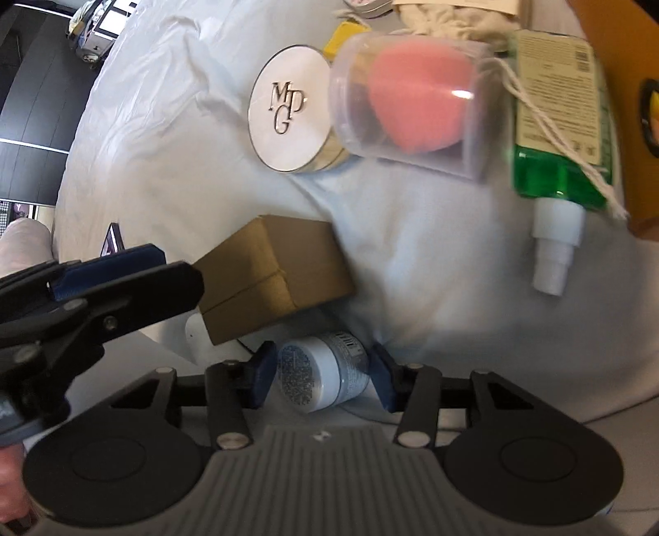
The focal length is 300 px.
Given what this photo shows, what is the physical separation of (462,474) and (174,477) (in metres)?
0.052

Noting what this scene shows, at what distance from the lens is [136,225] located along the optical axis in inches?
12.37

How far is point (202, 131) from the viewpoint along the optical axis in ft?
0.795

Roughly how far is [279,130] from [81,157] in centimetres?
87.2

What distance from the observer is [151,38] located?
1.378ft

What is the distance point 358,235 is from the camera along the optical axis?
0.520 ft

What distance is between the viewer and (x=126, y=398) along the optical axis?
0.220 ft

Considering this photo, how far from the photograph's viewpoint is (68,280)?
0.105m

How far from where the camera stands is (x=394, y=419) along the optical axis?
5.53 inches

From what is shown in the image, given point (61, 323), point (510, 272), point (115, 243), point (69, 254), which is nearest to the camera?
point (61, 323)

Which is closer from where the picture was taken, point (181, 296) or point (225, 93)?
point (181, 296)

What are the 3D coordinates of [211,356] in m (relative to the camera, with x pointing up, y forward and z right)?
(-0.056, 0.208, -0.081)

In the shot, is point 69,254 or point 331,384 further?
point 69,254

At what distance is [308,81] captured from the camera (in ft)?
0.432

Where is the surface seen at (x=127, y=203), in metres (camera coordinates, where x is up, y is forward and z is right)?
(0.096, 0.337, -0.255)

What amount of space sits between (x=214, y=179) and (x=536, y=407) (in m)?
0.243

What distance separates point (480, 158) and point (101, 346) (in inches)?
6.12

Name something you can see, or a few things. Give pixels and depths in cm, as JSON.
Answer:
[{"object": "box", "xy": [271, 268], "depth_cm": 12.3}, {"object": "printed label", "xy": [297, 374], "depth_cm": 12.7}]
